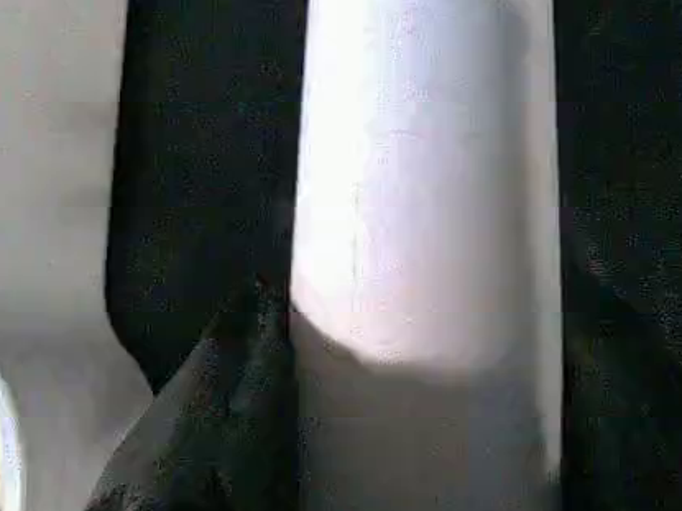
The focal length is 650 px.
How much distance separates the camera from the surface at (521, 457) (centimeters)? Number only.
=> 8.0
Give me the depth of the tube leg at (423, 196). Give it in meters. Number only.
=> 0.084
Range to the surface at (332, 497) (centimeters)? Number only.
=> 8.2
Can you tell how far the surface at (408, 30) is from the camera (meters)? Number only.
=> 0.090
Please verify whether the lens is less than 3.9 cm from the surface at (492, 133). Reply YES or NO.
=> NO
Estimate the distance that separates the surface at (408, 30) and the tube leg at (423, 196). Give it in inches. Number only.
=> 1.0
